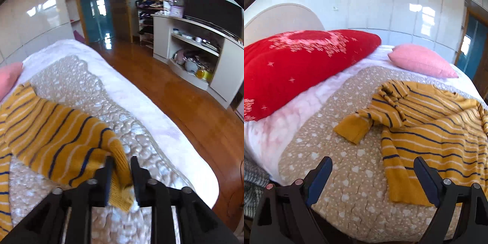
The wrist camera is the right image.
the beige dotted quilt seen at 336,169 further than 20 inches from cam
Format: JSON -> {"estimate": false}
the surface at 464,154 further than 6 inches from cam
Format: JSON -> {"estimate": true}
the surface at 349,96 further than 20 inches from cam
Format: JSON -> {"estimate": false}
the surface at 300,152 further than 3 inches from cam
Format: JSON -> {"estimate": true}
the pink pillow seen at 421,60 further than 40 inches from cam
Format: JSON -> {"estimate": false}
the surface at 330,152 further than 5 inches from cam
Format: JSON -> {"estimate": true}
